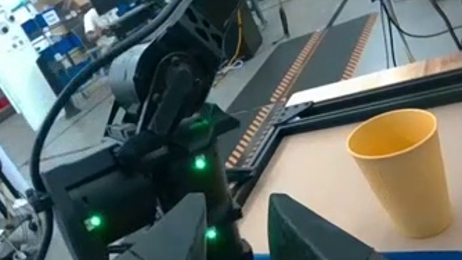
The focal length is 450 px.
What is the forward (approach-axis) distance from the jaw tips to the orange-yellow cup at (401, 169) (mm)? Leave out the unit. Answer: 268
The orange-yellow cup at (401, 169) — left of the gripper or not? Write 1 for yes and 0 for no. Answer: 0
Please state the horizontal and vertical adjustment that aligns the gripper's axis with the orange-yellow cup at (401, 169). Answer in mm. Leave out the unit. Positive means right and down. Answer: [172, 109]
